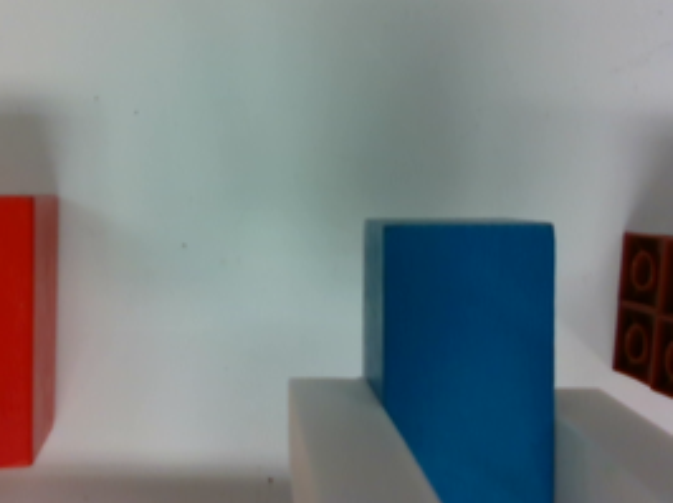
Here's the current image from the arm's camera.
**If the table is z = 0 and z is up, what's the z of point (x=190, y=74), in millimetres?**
0 mm

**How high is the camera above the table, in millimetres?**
193 mm

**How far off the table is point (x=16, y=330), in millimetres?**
26 mm

